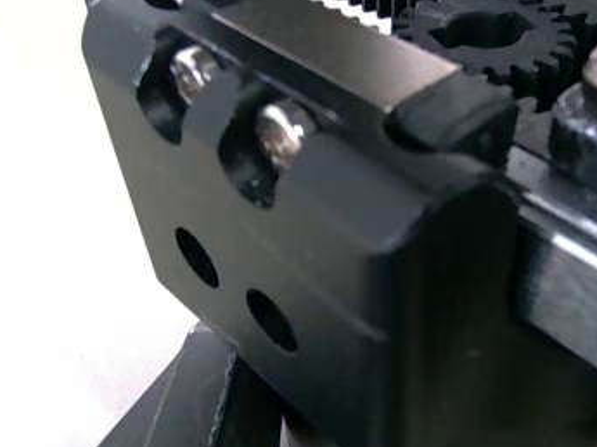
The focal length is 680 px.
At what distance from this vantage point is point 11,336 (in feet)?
0.384

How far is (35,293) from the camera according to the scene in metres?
0.123

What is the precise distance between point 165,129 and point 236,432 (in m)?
0.029

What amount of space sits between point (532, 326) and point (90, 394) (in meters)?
0.077

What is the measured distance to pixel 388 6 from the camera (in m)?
0.076

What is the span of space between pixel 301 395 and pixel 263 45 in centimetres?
2.9

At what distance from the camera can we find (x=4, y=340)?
0.117m

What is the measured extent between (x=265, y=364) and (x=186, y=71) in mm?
26

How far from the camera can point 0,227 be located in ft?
0.448

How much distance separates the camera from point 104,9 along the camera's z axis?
0.064 metres

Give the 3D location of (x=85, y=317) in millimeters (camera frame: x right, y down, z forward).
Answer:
(-35, 16, 118)

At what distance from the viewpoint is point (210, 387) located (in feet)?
0.225

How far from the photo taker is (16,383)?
0.362 ft

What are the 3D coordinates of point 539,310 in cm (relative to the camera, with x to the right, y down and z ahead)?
(1.9, 0.7, 5.1)

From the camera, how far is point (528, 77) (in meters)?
0.059

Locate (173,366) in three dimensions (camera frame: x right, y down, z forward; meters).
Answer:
(-0.013, 0.015, 0.072)

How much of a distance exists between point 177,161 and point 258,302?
0.044 ft
